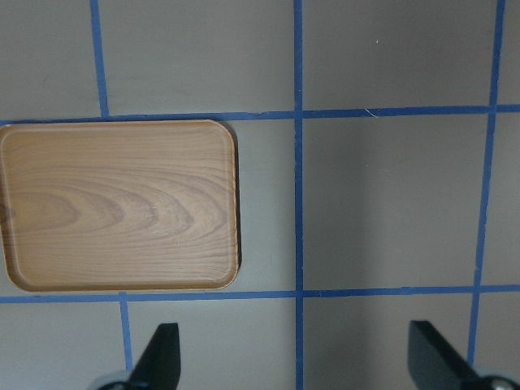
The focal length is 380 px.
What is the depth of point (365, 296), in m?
0.515
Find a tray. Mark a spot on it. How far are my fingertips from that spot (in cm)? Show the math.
Where the fingertips would meet: at (291, 331), depth: about 16.0 cm
Tray: at (118, 203), depth: about 49.2 cm
Ahead = object depth - fingertip depth = 49.2 - 16.0 = 33.2 cm
Right of the fingertips: about -20.2 cm
Down from the fingertips: about -4.6 cm
Total distance = sqrt(ahead^2 + right^2 + down^2) = sqrt(33.2^2 + (-20.2)^2 + (-4.6)^2) = 39.1 cm
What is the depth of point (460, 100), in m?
0.467
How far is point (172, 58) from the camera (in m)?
0.459
